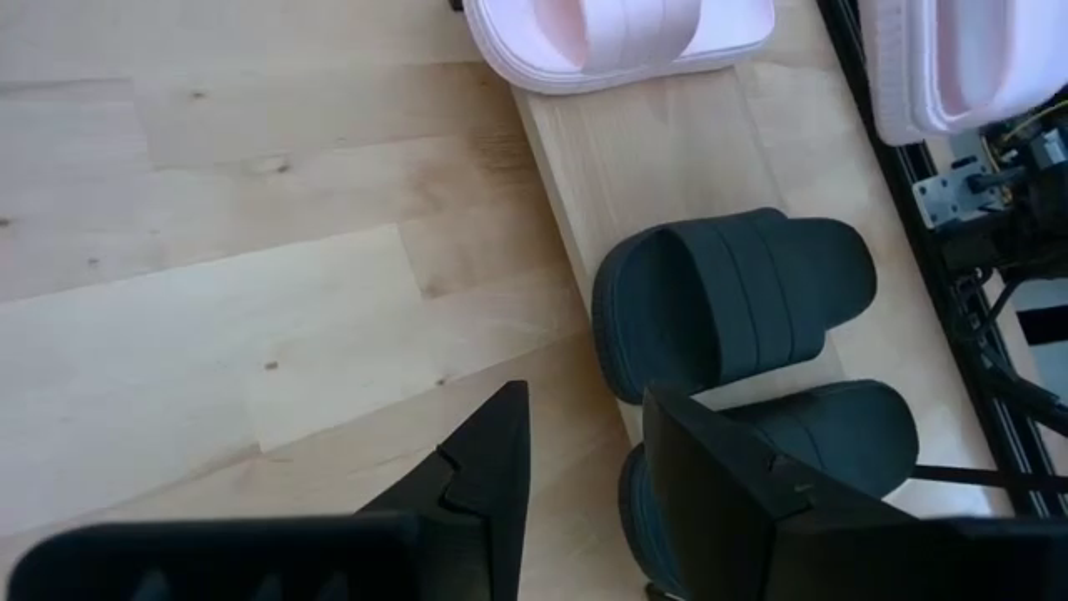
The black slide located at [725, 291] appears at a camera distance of 276 millimetres.
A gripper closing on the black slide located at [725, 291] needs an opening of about 86 millimetres.
